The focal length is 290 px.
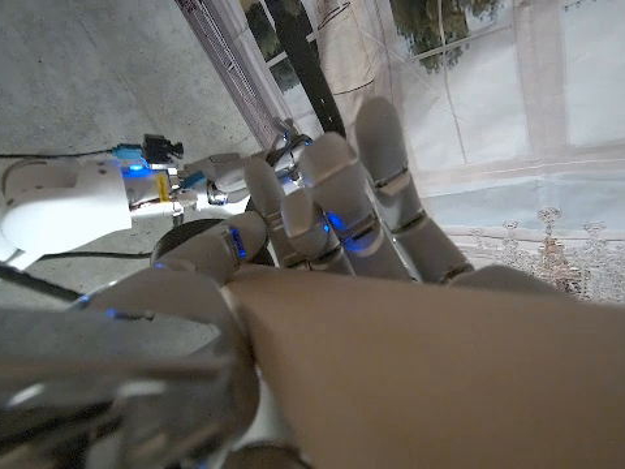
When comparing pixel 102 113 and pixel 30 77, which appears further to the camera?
pixel 102 113

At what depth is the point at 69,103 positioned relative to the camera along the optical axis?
0.699 m

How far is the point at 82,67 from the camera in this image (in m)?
0.707

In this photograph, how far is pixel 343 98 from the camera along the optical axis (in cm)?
56.8

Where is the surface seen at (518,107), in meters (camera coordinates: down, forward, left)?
(-0.142, 0.350, -0.251)

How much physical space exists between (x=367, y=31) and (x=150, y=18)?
65.4 cm

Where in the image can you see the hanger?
(469, 379)

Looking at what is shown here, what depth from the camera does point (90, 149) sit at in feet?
2.413

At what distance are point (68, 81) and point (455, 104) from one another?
32.75 inches

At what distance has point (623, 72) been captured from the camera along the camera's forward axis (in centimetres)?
28.1

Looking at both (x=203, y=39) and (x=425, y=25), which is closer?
(x=425, y=25)

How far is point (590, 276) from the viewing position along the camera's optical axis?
0.459m

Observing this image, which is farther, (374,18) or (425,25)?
(374,18)

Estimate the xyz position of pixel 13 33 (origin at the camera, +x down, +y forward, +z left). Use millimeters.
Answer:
(-384, 628, 621)

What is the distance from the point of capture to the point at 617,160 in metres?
0.336

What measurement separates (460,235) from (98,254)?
34.16 inches

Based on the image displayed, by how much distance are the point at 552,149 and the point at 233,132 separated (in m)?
0.862

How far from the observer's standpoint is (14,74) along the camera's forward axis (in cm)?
63.7
